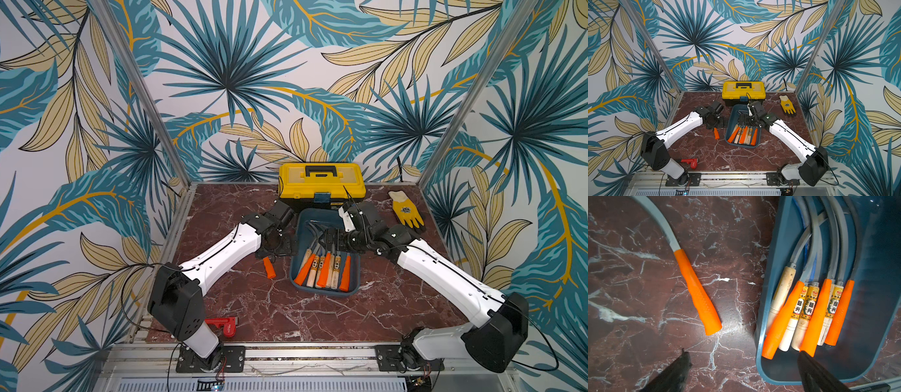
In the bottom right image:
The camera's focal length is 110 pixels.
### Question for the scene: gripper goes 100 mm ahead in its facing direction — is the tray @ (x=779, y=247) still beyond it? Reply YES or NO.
NO

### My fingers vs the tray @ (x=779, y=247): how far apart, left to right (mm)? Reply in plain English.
Measured left/right from the fingertips, the tray @ (x=779, y=247) sits 44 mm right.

